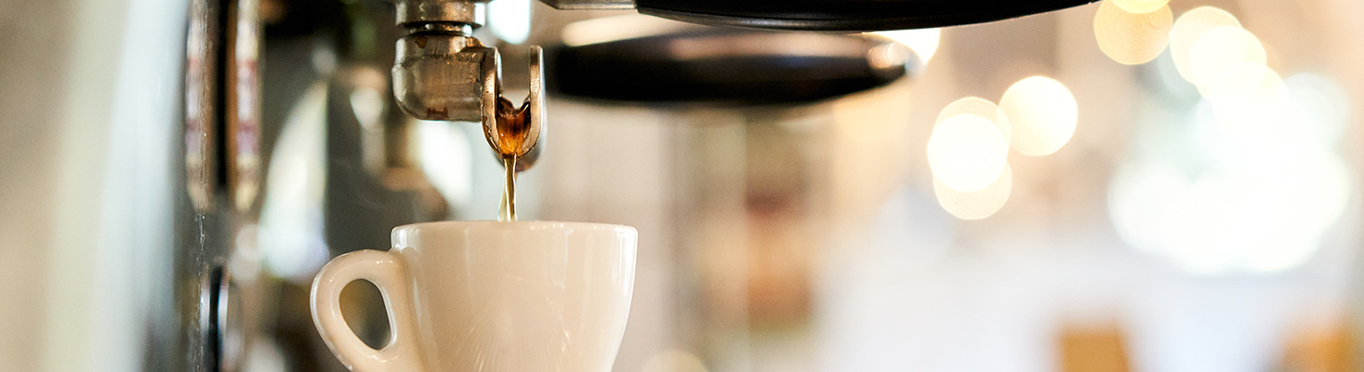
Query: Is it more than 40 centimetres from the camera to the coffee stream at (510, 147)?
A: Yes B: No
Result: B: No
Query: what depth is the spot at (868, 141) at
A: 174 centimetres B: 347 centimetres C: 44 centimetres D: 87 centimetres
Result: C: 44 centimetres
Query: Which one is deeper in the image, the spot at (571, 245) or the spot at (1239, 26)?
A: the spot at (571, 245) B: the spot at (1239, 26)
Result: B: the spot at (1239, 26)
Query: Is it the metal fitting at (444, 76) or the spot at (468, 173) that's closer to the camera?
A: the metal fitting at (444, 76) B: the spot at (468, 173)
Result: A: the metal fitting at (444, 76)
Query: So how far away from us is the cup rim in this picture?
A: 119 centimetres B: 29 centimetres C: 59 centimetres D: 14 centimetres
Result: B: 29 centimetres
